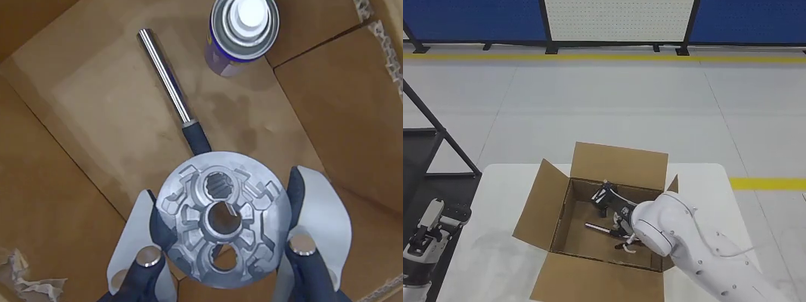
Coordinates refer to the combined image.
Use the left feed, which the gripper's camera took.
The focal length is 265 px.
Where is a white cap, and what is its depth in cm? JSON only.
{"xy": [243, 22], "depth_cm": 14.8}
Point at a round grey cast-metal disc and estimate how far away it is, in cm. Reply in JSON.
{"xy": [198, 246], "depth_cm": 11.1}
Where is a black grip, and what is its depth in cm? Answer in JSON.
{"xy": [197, 139], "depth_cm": 25.6}
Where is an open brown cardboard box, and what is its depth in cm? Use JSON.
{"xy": [383, 52], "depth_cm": 11.6}
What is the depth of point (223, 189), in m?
0.109
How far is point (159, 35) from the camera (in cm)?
24.3
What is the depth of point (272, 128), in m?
0.282
